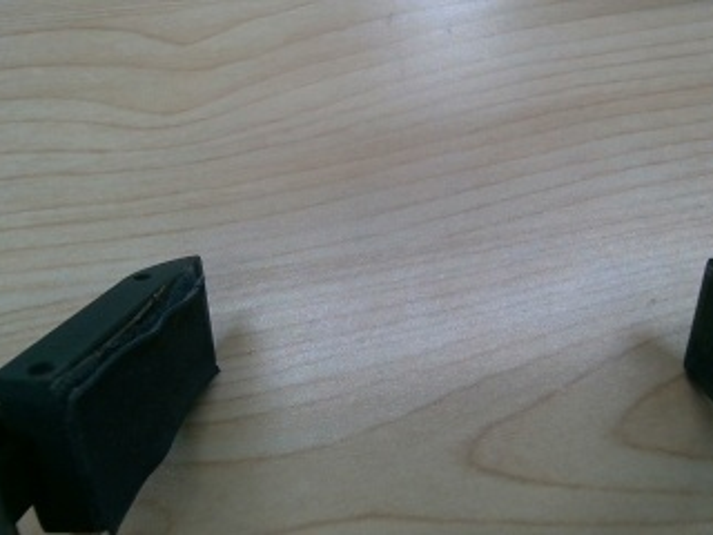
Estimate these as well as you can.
sensor-to-point (x=308, y=25) distance: 138 mm
larger camera distance point (x=493, y=335) or point (x=451, y=112): point (x=451, y=112)
Distance (point (x=493, y=335), point (x=687, y=502)): 45 mm
point (x=504, y=449) observed depth: 88 mm
dist point (x=286, y=487) to point (x=504, y=449): 41 mm
point (x=308, y=25) ↔ point (x=451, y=112) distance: 50 mm
depth to point (x=687, y=502): 81 mm
